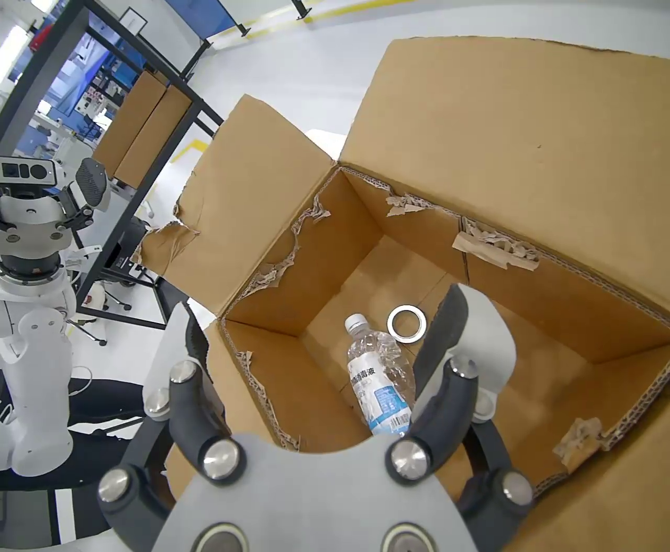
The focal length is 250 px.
Measured along its longest side, the brown cardboard box at (173, 104) is about 29.6 centimetres.
